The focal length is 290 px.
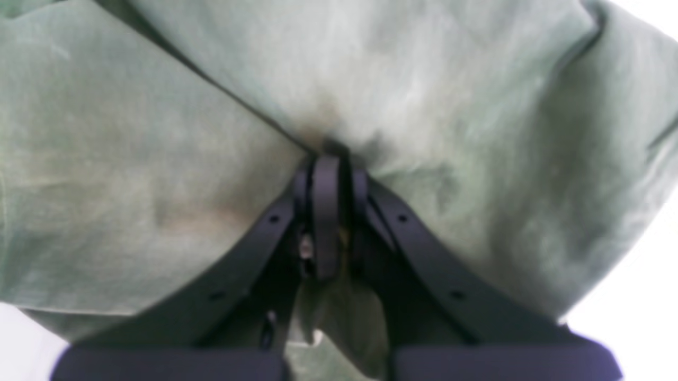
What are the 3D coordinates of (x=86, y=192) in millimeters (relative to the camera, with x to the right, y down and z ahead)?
(-95, 1, 108)

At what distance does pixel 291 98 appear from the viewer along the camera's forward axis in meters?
0.109

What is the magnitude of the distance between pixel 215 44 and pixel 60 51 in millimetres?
52

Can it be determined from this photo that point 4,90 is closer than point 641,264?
Yes

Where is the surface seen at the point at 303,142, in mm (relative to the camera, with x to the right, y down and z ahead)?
(-14, -19, 115)

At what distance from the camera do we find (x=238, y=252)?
0.228 feet

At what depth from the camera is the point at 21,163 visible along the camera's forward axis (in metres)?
0.102

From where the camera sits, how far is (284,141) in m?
0.115

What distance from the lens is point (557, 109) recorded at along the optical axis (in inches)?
4.42

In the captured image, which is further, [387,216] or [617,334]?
[617,334]

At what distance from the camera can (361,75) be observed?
10.5 cm

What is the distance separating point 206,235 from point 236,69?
6.5 centimetres

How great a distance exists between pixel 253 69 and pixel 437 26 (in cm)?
6.8

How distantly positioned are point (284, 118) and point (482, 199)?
8.7cm

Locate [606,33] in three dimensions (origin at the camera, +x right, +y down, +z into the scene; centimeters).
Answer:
(9.7, -5.8, 10.4)

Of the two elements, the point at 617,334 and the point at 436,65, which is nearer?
the point at 436,65

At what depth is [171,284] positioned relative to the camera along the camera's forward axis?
114 mm

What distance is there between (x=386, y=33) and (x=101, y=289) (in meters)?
0.144

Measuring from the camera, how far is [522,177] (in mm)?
118

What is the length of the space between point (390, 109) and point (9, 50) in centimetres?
13.2

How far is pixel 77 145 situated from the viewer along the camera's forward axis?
4.11 inches
